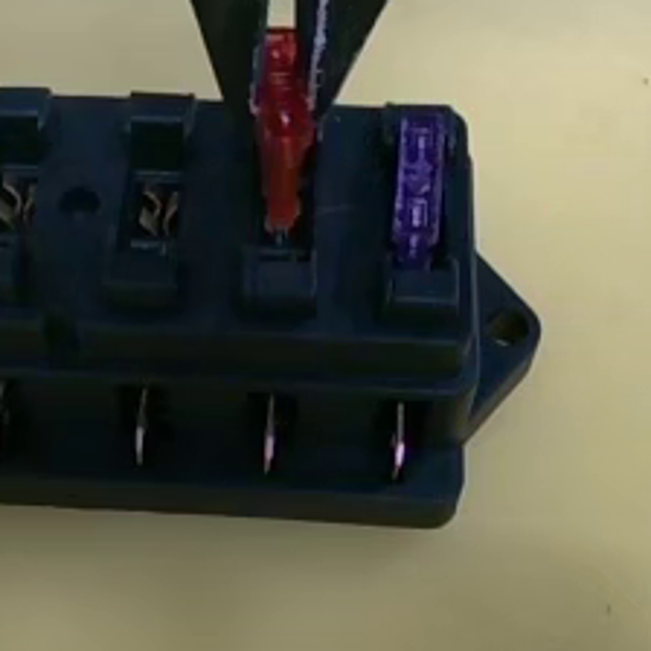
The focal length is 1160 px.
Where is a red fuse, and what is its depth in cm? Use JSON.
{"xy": [277, 120], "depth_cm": 11.2}
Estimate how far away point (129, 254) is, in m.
0.119
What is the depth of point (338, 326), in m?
0.117
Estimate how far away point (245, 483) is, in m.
0.130
